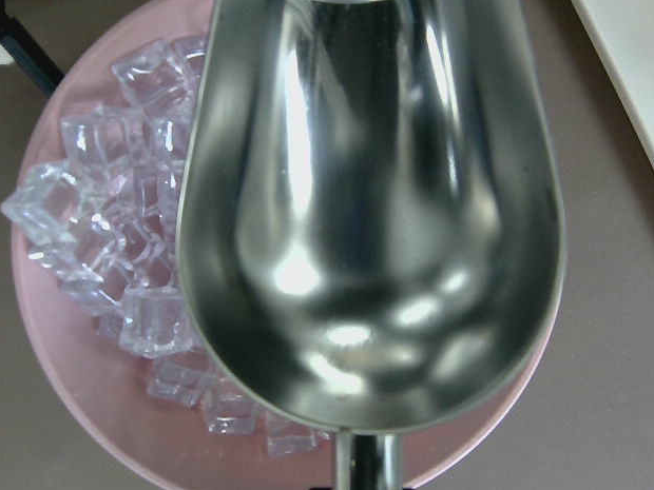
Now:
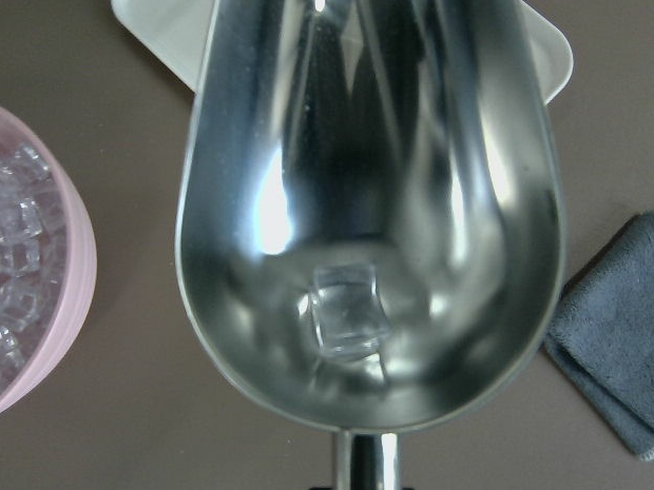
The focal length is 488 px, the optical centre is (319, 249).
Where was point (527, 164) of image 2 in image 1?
moved
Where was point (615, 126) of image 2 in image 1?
out of view
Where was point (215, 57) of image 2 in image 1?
moved
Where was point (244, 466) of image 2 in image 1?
out of view
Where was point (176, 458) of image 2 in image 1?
out of view
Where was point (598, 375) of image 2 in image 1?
out of view
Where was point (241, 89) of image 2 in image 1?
moved
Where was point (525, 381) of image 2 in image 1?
out of view
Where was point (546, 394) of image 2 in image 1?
out of view
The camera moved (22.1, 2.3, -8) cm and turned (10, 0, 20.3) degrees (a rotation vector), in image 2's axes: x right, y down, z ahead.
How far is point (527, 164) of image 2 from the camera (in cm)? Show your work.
Same point in image 1: it moved, so can't triangulate
Estimated depth: about 13.8 cm
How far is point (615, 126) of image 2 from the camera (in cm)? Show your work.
Same point in image 1: out of view, so can't triangulate
Estimated depth: about 35.5 cm
